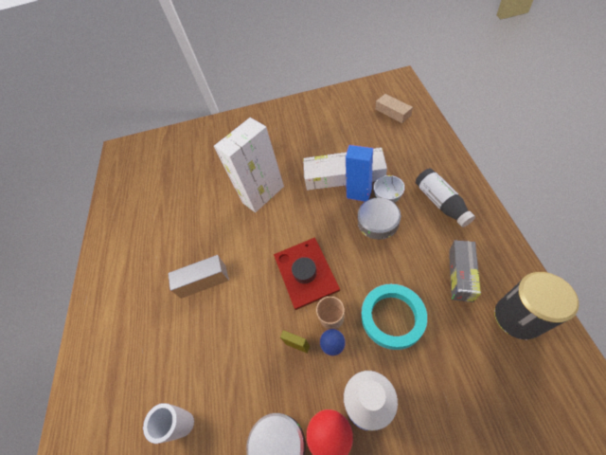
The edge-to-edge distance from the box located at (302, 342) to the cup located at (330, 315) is 4.0cm.
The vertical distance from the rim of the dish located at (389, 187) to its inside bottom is 1.9cm.
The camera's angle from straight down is 33 degrees.
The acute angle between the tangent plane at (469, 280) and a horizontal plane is 0 degrees.
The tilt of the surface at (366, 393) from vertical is 90 degrees.
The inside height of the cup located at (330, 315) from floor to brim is 4.1cm.
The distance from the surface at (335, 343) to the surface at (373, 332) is 6.9cm.
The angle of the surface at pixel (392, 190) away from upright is 89 degrees.
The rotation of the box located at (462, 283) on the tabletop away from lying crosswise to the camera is 80 degrees.
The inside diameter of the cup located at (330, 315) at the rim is 4.4cm.
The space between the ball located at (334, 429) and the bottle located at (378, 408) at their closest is 0.5cm.
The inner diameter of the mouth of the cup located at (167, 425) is 3.9cm.
